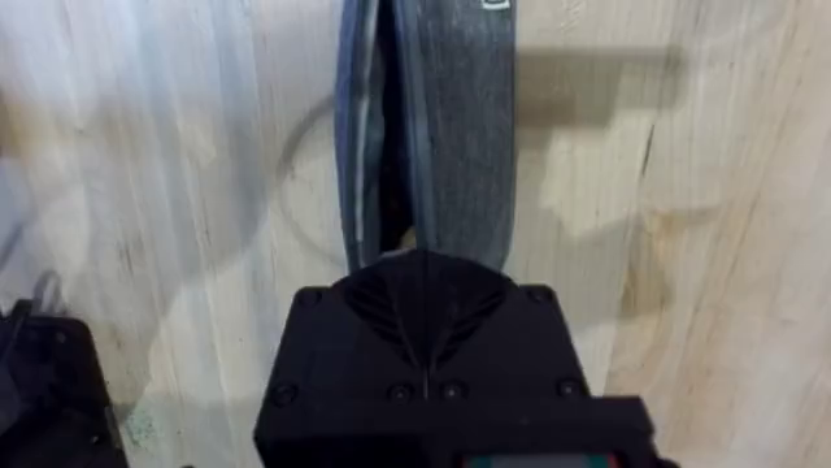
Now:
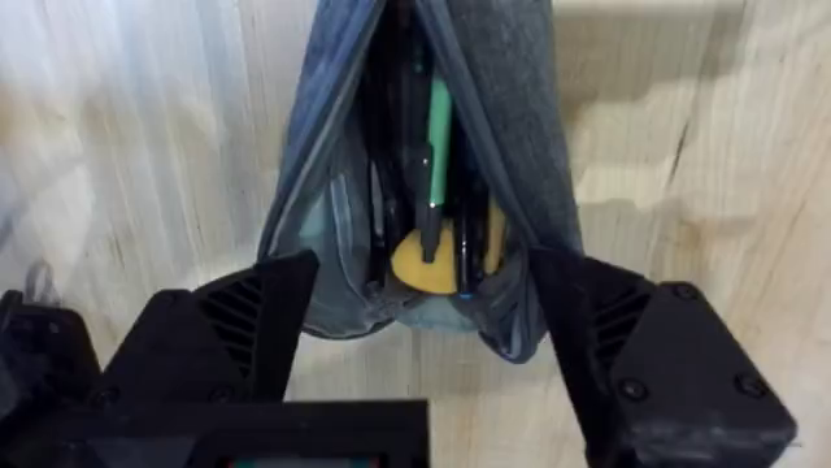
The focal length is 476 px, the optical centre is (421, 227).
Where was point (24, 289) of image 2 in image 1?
[32, 300]
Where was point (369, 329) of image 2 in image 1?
moved
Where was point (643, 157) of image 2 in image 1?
[617, 155]
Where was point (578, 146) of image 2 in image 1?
[559, 146]
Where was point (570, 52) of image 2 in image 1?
[549, 62]
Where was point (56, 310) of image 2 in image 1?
[62, 320]
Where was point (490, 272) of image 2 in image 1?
moved
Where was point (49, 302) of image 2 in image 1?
[56, 312]
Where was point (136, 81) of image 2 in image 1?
[153, 95]
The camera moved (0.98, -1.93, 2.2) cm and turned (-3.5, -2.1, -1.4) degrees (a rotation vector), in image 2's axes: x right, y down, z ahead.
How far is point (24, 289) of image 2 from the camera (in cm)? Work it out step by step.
Same point in image 1: (32, 300)
Lens distortion: small
With the camera's turn undone = (32, 300) rotated by (3.5, 2.1, 1.4) degrees = (61, 260)
Shift in x = 61 - 24 = 37 px
Pixels from centre = 61 - 421 = -360 px
Depth = (focal length * move right - pixels from centre * move ahead) / shift = (476 * 0.98 - (-360) * 2.2) / 37 = (466.48 - (-792)) / 37 = 1258.48 / 37 = 34.0 cm
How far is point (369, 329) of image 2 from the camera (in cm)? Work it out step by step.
Same point in image 1: it moved, so can't triangulate
Depth by eye ≈ 24.7 cm
